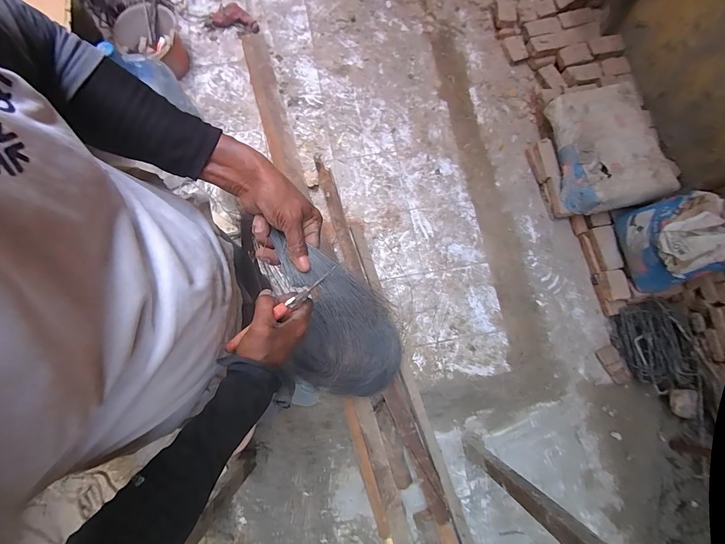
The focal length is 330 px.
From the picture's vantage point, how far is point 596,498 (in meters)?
1.254

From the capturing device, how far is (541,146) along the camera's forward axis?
1444 mm

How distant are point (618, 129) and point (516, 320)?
866mm

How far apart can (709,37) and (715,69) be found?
0.115m

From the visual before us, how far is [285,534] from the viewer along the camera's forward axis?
1.207 metres

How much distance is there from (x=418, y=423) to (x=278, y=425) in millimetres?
527

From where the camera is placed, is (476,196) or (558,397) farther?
(476,196)

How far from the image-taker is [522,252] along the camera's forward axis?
1.426 m

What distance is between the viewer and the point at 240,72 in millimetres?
1559

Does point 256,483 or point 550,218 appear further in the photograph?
point 550,218

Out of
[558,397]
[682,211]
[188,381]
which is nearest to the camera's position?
[188,381]

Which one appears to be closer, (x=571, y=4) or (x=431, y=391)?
(x=431, y=391)

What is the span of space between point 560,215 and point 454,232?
45.1cm

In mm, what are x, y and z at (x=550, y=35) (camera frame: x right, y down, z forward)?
(867, -1089, 1511)

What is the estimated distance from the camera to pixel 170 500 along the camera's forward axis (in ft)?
1.070

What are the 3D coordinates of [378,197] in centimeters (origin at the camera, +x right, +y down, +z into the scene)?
(7.3, -33.0, 146.1)

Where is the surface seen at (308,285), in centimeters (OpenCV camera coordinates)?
(-6.7, 1.7, 40.8)

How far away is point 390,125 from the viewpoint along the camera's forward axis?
1528 mm

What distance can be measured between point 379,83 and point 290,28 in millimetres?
531

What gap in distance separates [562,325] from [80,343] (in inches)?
60.59

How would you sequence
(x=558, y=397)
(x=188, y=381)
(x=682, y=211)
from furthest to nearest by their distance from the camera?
1. (x=558, y=397)
2. (x=682, y=211)
3. (x=188, y=381)

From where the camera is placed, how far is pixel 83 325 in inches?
9.30

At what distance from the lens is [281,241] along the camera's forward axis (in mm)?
406
